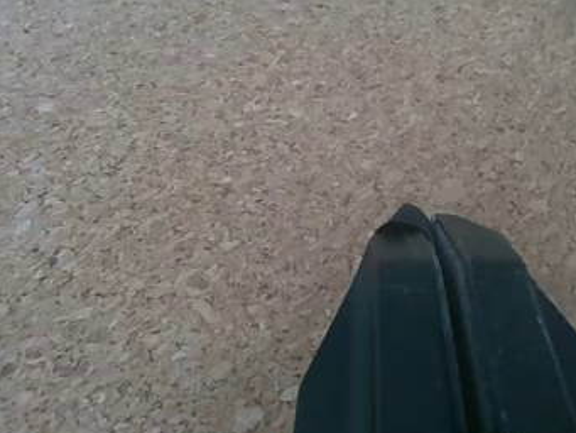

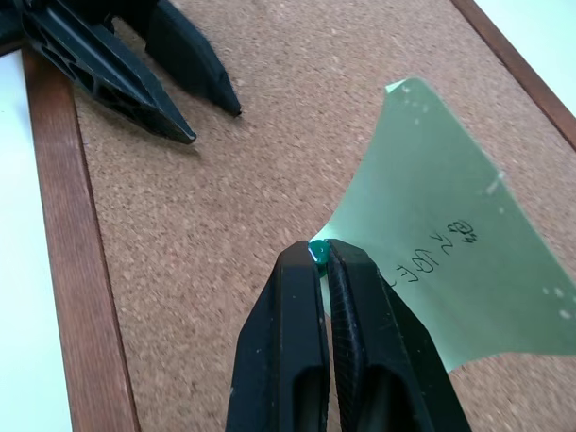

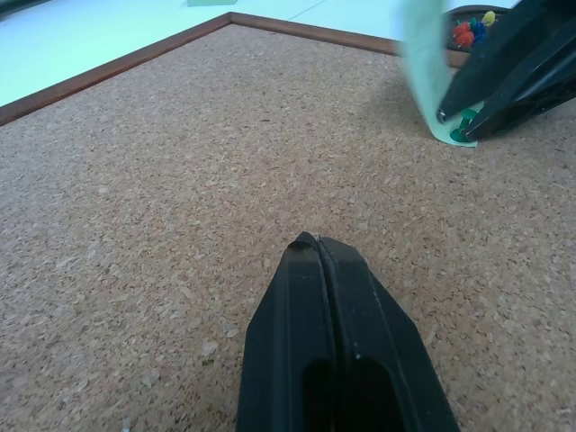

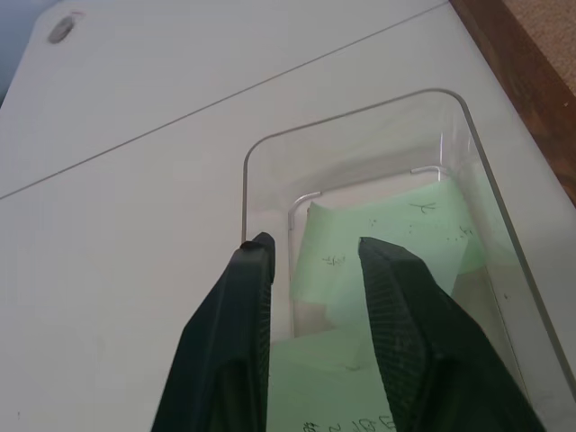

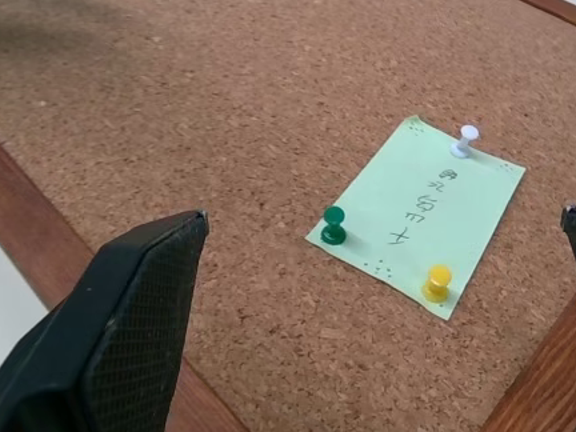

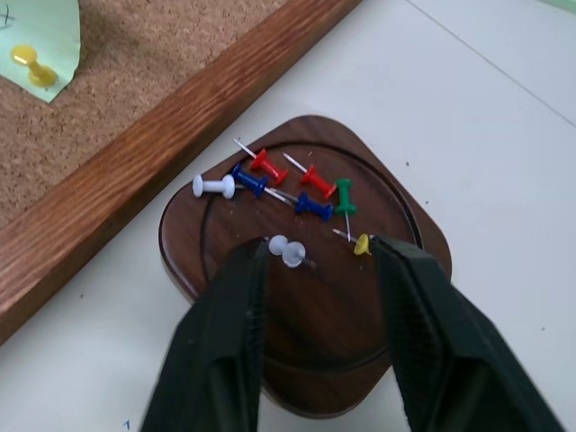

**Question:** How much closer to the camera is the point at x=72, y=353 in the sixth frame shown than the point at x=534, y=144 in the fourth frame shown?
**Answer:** 77 millimetres

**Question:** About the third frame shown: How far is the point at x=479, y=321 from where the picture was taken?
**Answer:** 95 millimetres

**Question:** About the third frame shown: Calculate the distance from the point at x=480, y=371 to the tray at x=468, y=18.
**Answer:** 267 millimetres

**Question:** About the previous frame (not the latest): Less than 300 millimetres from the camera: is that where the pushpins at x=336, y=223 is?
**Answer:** Yes

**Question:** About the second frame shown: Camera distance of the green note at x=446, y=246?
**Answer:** 80 millimetres

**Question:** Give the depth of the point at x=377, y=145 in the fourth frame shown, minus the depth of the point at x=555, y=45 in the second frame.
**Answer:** -64 millimetres

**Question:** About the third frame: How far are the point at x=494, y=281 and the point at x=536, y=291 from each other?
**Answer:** 11 millimetres

